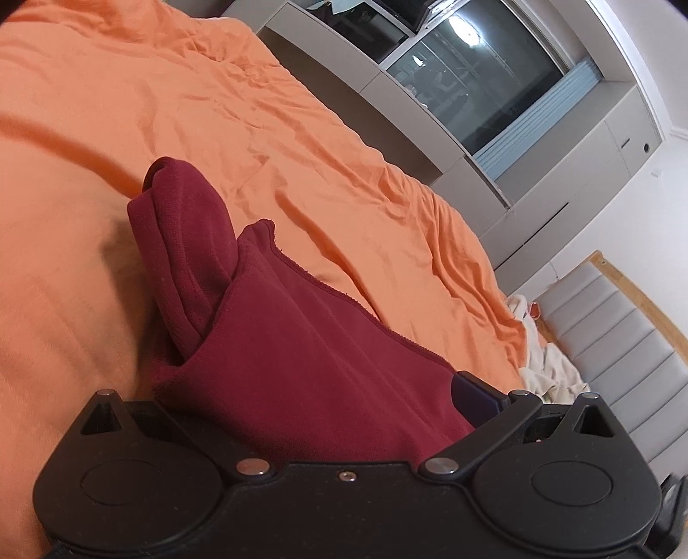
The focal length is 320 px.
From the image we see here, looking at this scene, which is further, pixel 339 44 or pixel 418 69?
pixel 418 69

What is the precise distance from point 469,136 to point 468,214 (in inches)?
41.52

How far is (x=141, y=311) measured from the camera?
0.341 ft

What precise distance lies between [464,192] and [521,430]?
1962mm

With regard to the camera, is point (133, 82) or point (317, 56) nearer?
point (133, 82)

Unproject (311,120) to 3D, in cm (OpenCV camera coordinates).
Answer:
(-11.8, -55.2, 89.1)

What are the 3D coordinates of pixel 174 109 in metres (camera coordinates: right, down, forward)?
(-0.257, -0.275, 0.361)

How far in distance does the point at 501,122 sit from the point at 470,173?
109.6 cm

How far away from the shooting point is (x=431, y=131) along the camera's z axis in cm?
161.1

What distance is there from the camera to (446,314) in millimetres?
669

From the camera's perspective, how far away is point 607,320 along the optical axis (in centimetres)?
115.2

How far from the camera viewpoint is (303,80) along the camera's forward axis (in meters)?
1.600

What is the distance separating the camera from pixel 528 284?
6.767 feet

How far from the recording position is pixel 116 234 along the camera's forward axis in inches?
4.57

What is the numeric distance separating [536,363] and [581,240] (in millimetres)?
1570

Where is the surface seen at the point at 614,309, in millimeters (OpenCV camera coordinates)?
(1274, 60, 1148)

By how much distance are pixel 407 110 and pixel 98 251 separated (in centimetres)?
182.8

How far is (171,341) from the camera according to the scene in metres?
0.100

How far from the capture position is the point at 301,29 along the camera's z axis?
1297 mm

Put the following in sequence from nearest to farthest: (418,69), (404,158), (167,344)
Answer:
1. (167,344)
2. (404,158)
3. (418,69)

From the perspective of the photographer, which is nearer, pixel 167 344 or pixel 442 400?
pixel 167 344

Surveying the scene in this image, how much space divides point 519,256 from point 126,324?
2301mm

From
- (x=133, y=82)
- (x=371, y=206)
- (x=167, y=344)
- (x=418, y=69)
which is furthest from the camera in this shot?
(x=418, y=69)
